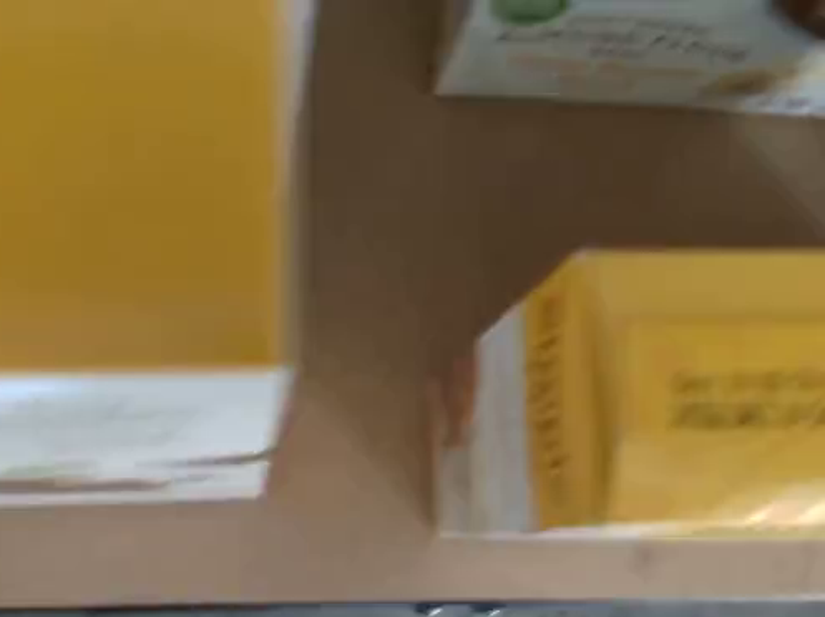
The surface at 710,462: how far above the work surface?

Its height is 13.4 cm.

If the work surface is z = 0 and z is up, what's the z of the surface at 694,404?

It's 13.5 cm up.

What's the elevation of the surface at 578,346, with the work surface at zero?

It's 12.7 cm up.

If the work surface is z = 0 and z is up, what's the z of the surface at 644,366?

It's 13.5 cm up.

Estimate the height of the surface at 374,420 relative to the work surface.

Its height is 0.0 cm.

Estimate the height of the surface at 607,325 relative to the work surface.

It's 13.4 cm up.

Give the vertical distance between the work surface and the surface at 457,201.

It's 0.0 cm up.

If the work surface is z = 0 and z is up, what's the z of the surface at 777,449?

It's 13.5 cm up.

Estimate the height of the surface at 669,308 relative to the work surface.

It's 13.4 cm up.

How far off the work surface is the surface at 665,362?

It's 13.5 cm up.

